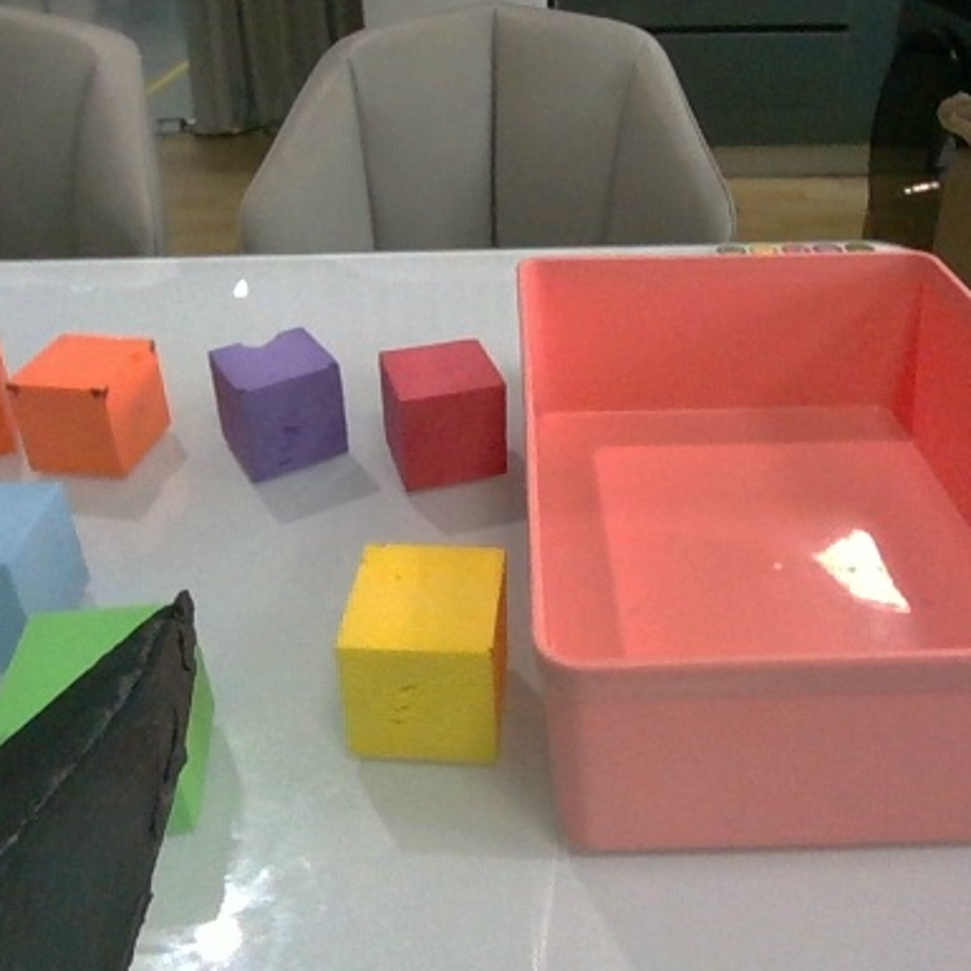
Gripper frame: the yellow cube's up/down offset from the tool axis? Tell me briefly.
Around 7.9 inches down, I think.
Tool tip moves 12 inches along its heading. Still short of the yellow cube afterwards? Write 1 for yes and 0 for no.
0
